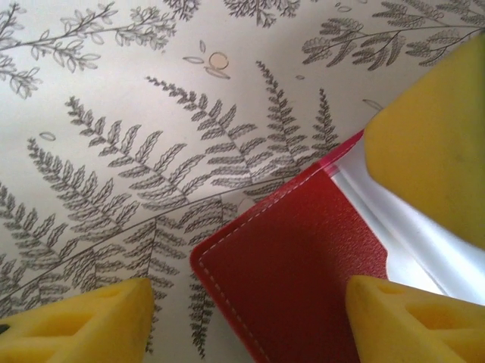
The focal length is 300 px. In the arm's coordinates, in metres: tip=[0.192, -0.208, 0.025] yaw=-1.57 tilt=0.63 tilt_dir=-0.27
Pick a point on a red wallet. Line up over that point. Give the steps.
Red wallet: at (275, 270)
Spot straight below the gripper: (244, 283)
Error right in the image ≈ 0.011 m
Error up in the image ≈ 0.004 m
Image right, in the arm's axes = (cos(yaw), sin(yaw)) = (cos(-1.57), sin(-1.57)) = (0.001, -1.000)
Image up, in the arm's axes = (-sin(yaw), cos(yaw)) = (1.000, 0.001)
Move = error right · image right + error up · image up = 0.011 · (0.001, -1.000) + 0.004 · (1.000, 0.001) = (0.004, -0.011) m
Target = tip + move = (0.192, -0.208) + (0.004, -0.011) = (0.196, -0.219) m
Distance to move = √(0.004² + (-0.011)²) = 0.012 m
Lined up to begin with (within 0.02 m)? 0.012 < 0.02, so yes
